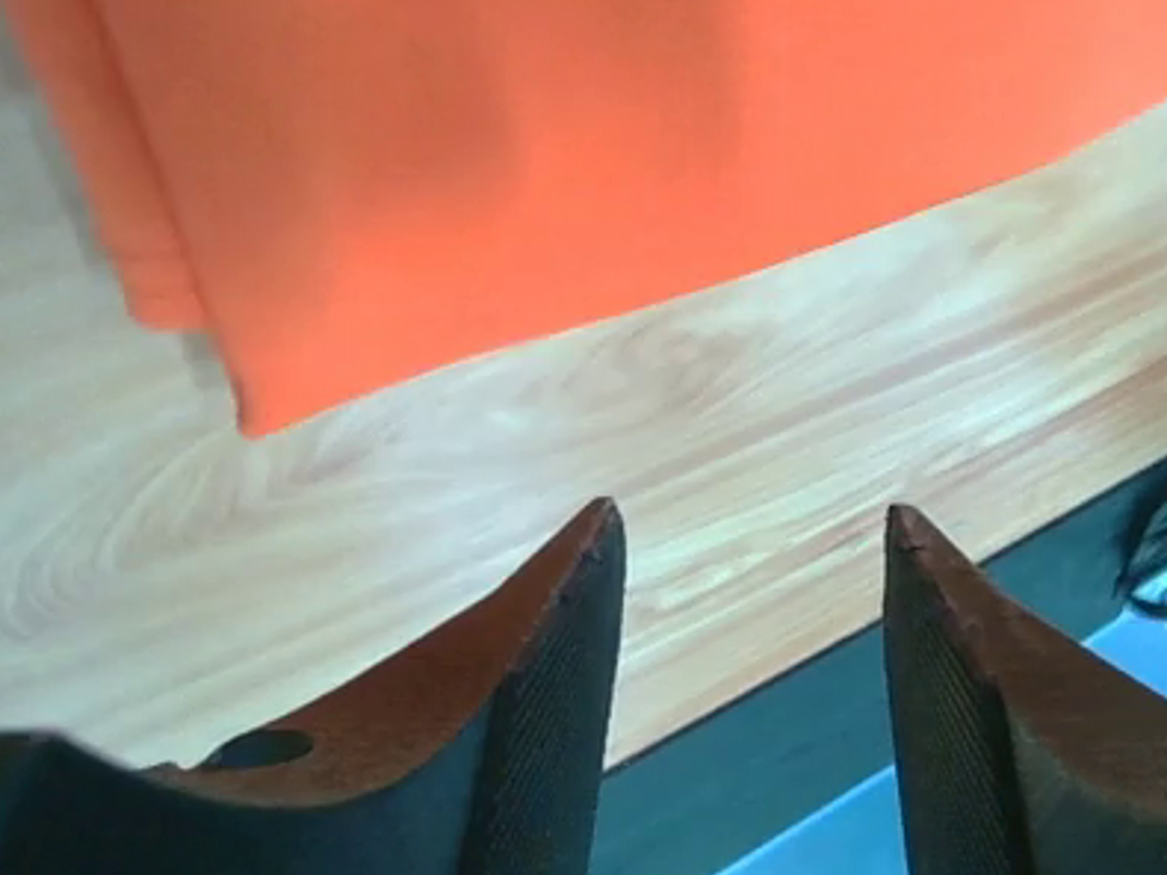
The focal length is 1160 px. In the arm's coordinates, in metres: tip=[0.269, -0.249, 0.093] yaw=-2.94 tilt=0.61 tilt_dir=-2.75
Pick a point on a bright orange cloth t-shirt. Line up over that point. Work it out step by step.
Bright orange cloth t-shirt: pixel (465, 1)
Spot straight below the gripper: (527, 270)
Gap right in the picture ≈ -0.003 m
Gap up in the picture ≈ 0.049 m
Picture right, in the arm's axes = (cos(yaw), sin(yaw)) = (cos(-2.94), sin(-2.94)) = (-0.980, -0.200)
Picture up, in the arm's axes = (-sin(yaw), cos(yaw)) = (0.200, -0.980)
Move = gap right × picture right + gap up × picture up = -0.003 × (-0.980, -0.200) + 0.049 × (0.200, -0.980) = (0.013, -0.047) m
Target = tip + move = (0.269, -0.249) + (0.013, -0.047) = (0.282, -0.296) m
Length of the move = √(0.013² + (-0.047)²) = 0.049 m
Lined up before the move (within 0.02 m)? 0.049 ≥ 0.02, so no
